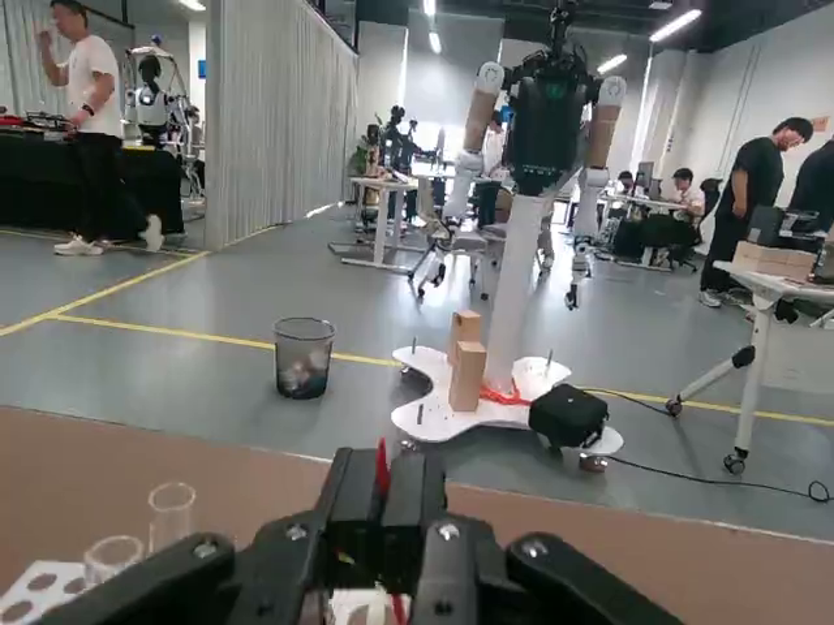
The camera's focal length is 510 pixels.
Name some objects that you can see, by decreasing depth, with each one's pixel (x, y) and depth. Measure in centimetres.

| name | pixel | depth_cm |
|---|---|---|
| white desk | [662, 207] | 597.6 |
| gray curtain | [282, 85] | 527.5 |
| humanoid robot | [166, 117] | 514.7 |
| white desk | [383, 185] | 413.0 |
| wooden block | [465, 326] | 217.0 |
| black mesh trash can | [302, 345] | 203.3 |
| white desk | [798, 357] | 191.9 |
| cardboard box | [800, 274] | 189.1 |
| wooden block | [468, 374] | 183.8 |
| black bag | [568, 417] | 173.6 |
| humanoid robot | [563, 123] | 169.2 |
| clear glass tube | [171, 504] | 17.8 |

